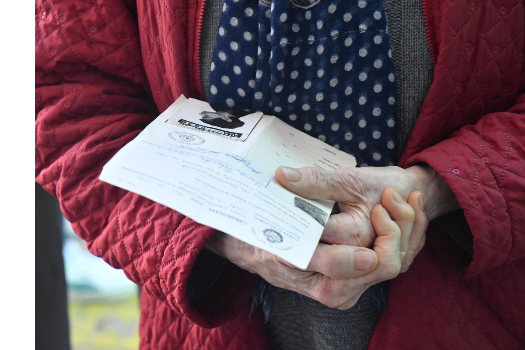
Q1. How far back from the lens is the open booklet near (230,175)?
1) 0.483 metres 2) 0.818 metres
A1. 1) 0.483 metres

